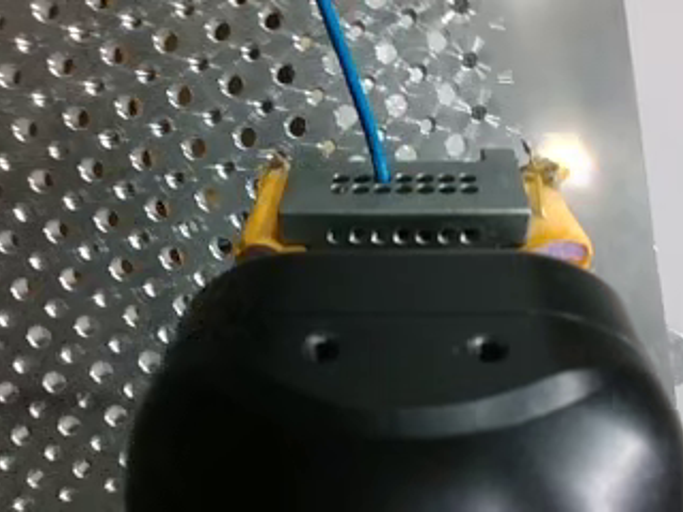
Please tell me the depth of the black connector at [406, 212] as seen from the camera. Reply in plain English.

116 millimeters, roughly.

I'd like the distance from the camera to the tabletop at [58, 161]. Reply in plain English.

That's 254 millimeters.

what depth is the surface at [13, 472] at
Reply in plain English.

About 278 millimeters.

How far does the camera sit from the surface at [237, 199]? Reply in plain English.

About 256 millimeters from the camera.

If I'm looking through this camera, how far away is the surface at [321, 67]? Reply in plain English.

Depth: 246 millimeters.

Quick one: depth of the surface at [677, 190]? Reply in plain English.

Estimated at 264 millimeters.

